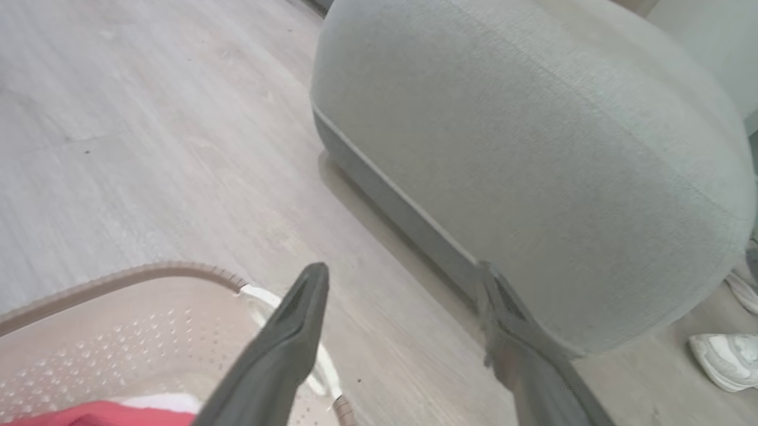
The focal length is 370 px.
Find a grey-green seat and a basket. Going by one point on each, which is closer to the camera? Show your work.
Grey-green seat: at (535, 143), depth ≈ 37.8 cm
Basket: at (85, 323), depth ≈ 25.8 cm
Depths: 25.8 < 37.8
Closer to the camera: basket
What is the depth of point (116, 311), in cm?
27.3
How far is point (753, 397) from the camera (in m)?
0.73
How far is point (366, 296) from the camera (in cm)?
51.9
